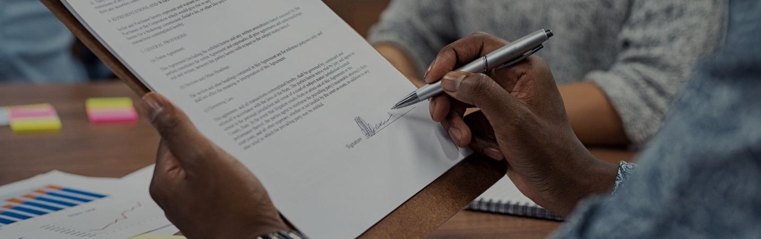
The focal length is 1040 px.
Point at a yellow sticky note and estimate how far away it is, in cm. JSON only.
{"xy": [36, 124], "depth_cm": 117.4}
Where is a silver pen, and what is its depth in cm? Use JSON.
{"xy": [486, 64], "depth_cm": 82.4}
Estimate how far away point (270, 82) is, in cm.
76.5
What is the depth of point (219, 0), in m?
0.799
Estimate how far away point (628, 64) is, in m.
1.199
